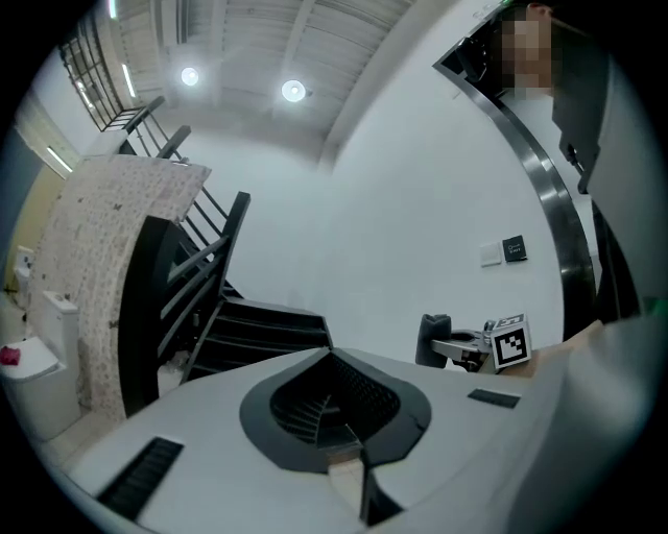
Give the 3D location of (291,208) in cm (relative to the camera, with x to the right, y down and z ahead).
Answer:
(-82.7, -109.8, 298.2)

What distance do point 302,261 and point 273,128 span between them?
3.512m

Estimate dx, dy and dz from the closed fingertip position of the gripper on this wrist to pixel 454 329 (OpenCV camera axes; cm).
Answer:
(49.5, 22.2, 42.3)

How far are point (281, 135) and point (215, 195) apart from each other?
2340 mm

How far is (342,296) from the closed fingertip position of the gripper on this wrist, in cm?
142.9

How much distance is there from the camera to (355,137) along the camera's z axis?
240.9cm

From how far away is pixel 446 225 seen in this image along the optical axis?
0.680m

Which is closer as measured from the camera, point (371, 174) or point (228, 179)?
point (371, 174)

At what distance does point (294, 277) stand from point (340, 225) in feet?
4.370

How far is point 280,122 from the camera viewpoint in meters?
3.207

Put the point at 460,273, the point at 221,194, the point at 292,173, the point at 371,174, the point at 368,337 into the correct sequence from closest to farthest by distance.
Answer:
the point at 460,273 < the point at 368,337 < the point at 371,174 < the point at 221,194 < the point at 292,173

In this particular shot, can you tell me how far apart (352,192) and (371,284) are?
4.356 feet

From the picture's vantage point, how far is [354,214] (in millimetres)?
1713

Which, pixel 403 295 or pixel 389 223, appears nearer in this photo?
pixel 403 295

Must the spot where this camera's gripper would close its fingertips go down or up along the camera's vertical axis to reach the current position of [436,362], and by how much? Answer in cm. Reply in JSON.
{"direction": "down", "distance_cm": 14.6}

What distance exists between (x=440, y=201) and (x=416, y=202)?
0.605 ft

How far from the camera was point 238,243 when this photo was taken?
2.438 m

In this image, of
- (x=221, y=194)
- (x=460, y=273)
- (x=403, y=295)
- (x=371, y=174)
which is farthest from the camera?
(x=221, y=194)

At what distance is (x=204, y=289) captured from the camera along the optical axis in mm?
1196

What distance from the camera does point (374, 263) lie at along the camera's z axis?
1181mm

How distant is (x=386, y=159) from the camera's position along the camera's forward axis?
1.323m

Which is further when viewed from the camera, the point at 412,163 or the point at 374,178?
the point at 374,178

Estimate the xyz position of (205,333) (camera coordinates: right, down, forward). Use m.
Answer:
(-1.088, 0.597, 1.055)

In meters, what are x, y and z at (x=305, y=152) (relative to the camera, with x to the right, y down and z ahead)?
(-0.695, -2.743, 3.410)

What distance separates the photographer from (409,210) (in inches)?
37.06

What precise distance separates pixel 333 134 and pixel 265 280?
3777mm

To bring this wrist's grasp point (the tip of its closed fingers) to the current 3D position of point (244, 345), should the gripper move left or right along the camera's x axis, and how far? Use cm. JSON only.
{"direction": "left", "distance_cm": 74.6}
